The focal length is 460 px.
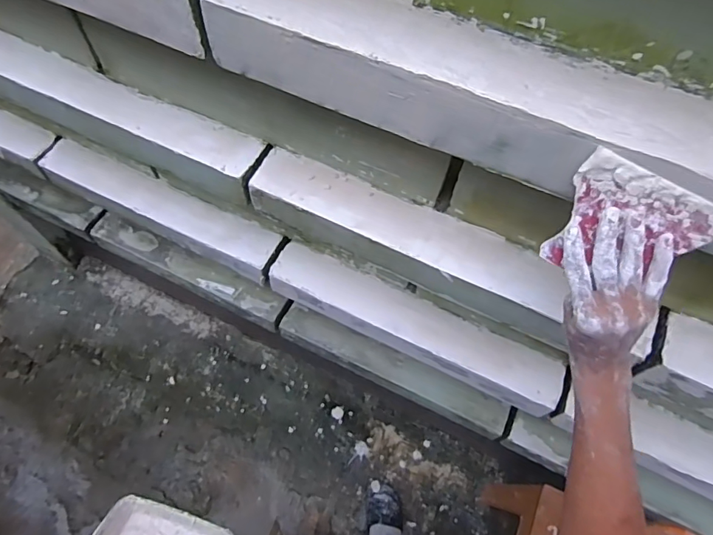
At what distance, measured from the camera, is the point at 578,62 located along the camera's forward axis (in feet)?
1.402

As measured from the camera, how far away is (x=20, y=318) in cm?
162.1

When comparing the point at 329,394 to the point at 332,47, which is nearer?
the point at 332,47

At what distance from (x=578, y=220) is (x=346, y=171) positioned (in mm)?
367

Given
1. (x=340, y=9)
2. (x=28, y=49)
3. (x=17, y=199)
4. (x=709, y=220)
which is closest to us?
(x=709, y=220)

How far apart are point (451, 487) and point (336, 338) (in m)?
0.693

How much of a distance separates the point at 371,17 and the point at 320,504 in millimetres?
1373

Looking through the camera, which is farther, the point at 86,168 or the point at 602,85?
the point at 86,168

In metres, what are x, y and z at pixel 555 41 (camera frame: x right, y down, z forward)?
(0.177, -0.201, 0.425)

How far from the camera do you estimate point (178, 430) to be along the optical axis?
148.3 centimetres

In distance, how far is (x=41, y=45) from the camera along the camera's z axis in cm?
80.5

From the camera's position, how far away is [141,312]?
1668 mm

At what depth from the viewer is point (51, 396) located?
4.884 ft

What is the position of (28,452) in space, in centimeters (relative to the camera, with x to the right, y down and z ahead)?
(-102.1, 57.6, 139.6)

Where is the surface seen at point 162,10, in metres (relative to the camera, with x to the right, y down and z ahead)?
(-0.204, -0.268, 0.489)

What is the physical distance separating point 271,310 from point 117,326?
0.788m

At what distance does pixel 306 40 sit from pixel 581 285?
33.8 centimetres

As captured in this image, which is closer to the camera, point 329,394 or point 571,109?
point 571,109

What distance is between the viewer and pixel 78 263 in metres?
1.716

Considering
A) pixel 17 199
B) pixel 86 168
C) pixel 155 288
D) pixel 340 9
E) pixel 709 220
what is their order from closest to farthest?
pixel 709 220 < pixel 340 9 < pixel 86 168 < pixel 17 199 < pixel 155 288

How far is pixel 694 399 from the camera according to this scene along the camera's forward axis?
24.05 inches

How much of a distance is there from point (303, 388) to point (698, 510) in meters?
1.083

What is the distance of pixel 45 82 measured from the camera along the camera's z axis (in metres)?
0.775
